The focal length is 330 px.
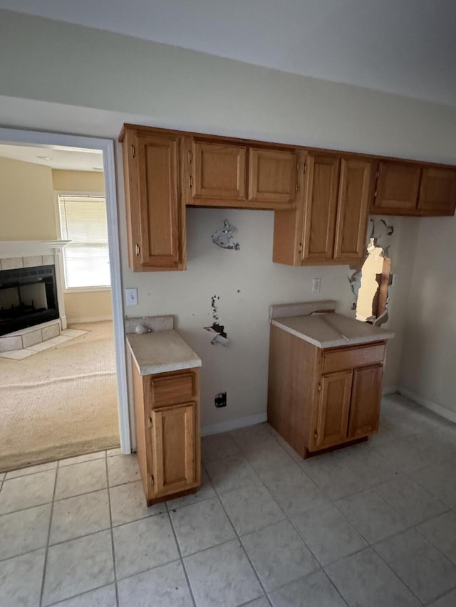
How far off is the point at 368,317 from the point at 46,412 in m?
3.08

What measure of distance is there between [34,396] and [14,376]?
68 centimetres

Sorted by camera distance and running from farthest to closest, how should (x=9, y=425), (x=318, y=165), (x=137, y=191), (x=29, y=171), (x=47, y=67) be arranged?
(x=29, y=171) → (x=9, y=425) → (x=318, y=165) → (x=137, y=191) → (x=47, y=67)

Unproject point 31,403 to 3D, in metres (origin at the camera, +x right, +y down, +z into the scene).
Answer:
(-1.84, 0.94, 3.10)

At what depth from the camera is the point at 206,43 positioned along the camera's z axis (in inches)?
61.4

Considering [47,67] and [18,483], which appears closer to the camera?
[47,67]

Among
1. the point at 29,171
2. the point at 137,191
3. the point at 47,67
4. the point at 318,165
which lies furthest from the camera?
the point at 29,171

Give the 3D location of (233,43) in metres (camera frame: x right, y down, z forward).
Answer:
(0.03, -1.23, 1.56)

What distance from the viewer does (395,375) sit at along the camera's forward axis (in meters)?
3.42

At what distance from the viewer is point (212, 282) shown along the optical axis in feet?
8.13

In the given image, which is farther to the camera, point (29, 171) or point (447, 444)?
point (29, 171)

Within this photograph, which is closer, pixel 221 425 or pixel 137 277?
pixel 137 277

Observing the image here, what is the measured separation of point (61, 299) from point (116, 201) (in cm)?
386

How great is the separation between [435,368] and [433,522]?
1536 millimetres

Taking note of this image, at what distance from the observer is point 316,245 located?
2.34m

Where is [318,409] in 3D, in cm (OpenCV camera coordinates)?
(63, 73, 228)

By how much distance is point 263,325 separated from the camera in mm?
2715

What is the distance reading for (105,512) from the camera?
1.92m

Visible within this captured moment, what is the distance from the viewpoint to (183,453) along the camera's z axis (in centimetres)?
195

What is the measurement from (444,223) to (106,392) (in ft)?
11.5

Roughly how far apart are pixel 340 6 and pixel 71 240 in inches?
200

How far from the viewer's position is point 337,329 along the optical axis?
2424 millimetres

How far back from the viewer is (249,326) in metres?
2.67
